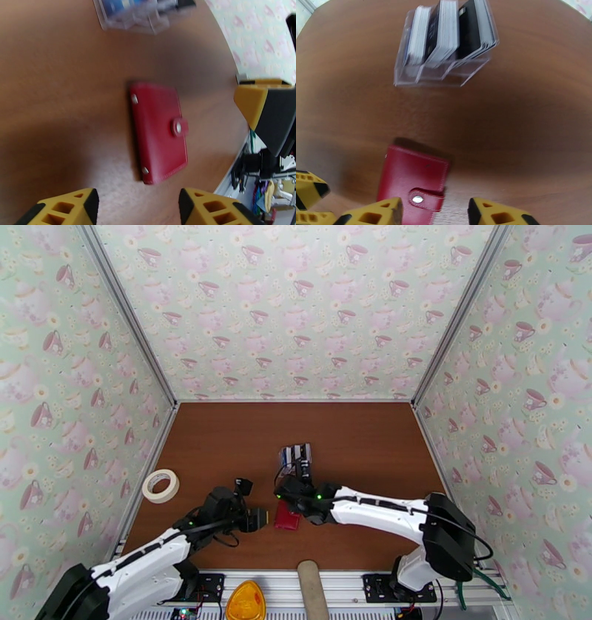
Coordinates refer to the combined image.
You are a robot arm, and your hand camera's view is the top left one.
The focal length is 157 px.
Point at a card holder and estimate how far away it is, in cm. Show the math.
Pixel: (159, 135)
Edges: (154, 83), (169, 177)
Span in pixels = √((169 − 154)² + (177 − 83)²) = 95 px
True span ≈ 10.6 cm
Depth = focal length × true span / span in pixels = 157 × 10.6 / 95 = 17.5 cm
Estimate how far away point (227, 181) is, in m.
0.30
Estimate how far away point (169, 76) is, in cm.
20.8
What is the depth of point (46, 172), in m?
0.10
